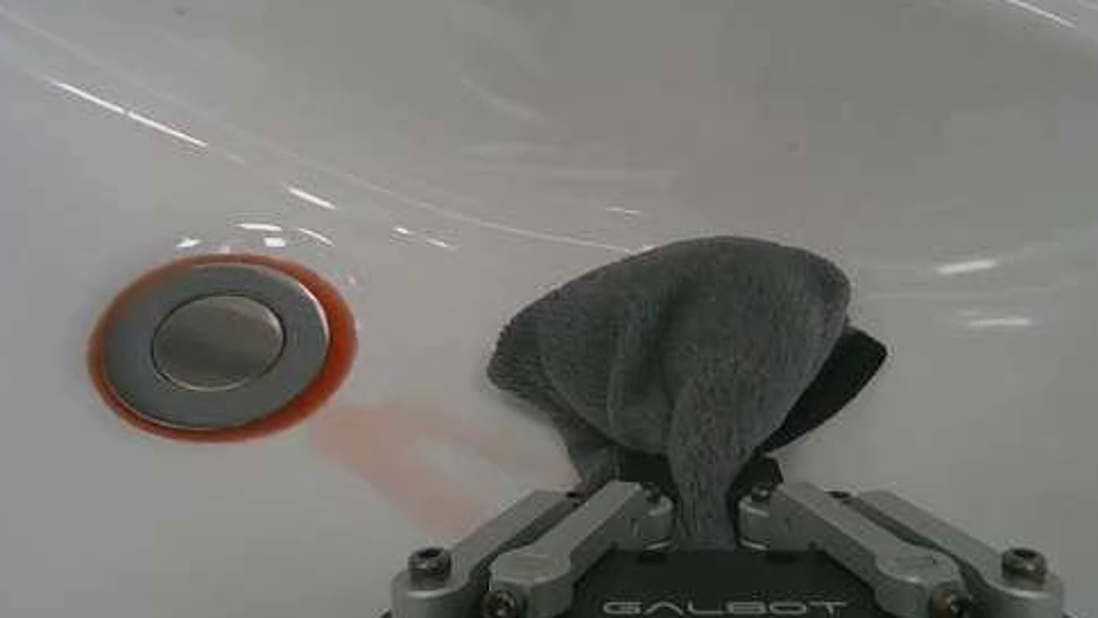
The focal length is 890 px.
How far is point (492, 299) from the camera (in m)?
0.261
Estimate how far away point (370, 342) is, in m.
0.256
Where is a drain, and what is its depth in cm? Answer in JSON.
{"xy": [218, 345], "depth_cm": 25.1}
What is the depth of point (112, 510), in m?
0.223
